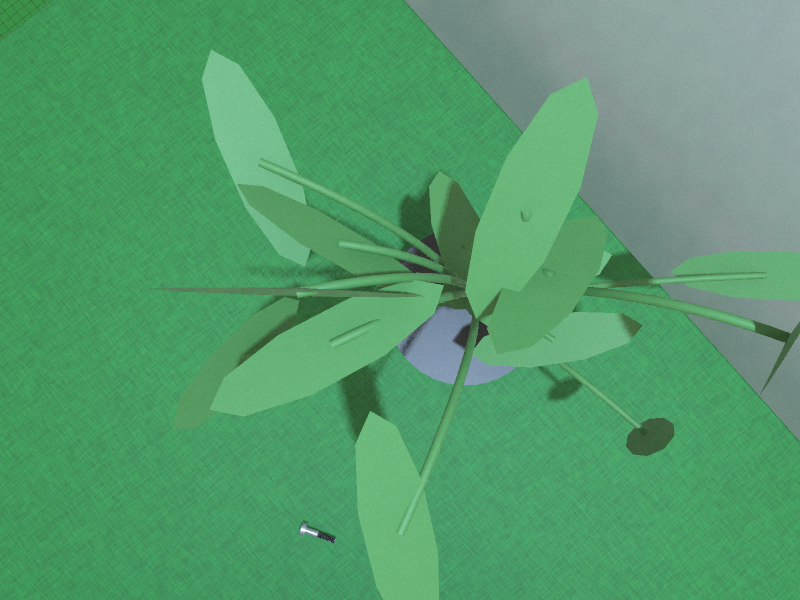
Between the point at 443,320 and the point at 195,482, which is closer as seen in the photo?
the point at 443,320

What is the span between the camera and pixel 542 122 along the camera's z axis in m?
0.257

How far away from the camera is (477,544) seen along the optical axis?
640mm

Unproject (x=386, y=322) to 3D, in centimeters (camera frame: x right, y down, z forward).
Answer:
(-0.5, 0.9, 29.3)

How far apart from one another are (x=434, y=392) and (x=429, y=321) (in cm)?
12.1

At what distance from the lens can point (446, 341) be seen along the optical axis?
21.61 inches

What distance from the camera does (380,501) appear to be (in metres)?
0.275

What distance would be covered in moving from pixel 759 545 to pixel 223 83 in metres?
0.588

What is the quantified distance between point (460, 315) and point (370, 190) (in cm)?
17.6

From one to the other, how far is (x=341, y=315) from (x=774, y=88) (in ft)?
1.211

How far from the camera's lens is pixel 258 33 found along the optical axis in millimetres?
681

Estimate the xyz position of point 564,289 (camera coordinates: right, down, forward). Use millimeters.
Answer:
(65, -4, 291)

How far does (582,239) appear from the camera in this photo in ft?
1.038

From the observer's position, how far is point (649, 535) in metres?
0.641

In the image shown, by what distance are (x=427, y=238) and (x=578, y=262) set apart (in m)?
0.259

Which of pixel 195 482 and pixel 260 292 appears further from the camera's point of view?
pixel 195 482

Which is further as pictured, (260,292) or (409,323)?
(409,323)

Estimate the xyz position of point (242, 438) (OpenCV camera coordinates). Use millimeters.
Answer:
(-138, 121, 648)

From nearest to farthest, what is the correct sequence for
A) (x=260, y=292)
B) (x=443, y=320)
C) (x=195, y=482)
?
(x=260, y=292)
(x=443, y=320)
(x=195, y=482)

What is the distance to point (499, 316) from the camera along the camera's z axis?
277mm

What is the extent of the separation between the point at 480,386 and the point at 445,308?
128mm

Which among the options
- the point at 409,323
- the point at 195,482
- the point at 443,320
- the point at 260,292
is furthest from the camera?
the point at 195,482

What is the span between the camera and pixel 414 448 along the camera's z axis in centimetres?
64.7
